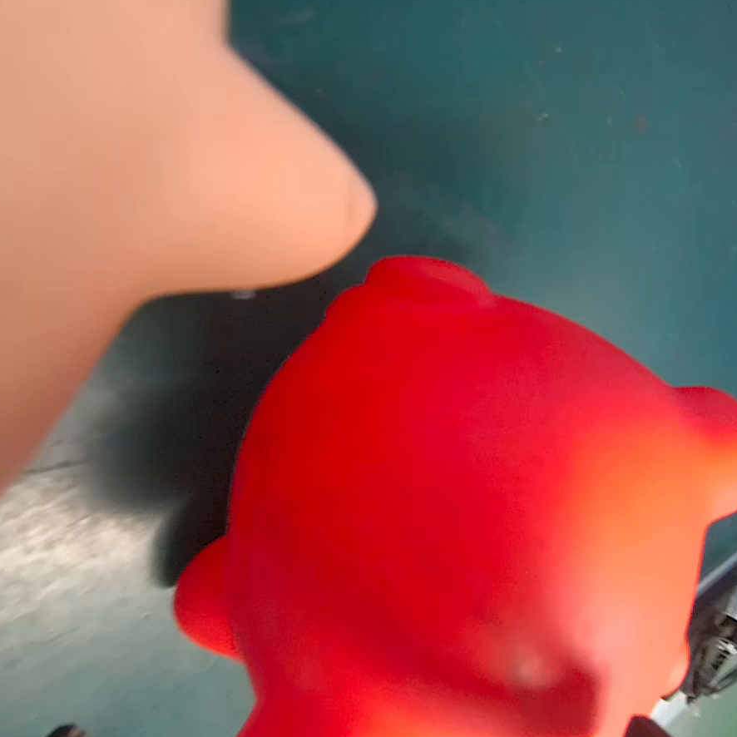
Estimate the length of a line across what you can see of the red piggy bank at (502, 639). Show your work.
Real span ≈ 8.6 cm
Opposite edges: (230, 519), (652, 705)
Span in pixels = sqrt((652 - 230)^2 + (705 - 519)^2) = 461 px
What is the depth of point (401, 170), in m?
0.158
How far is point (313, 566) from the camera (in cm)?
9.8
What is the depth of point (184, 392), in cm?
14.3
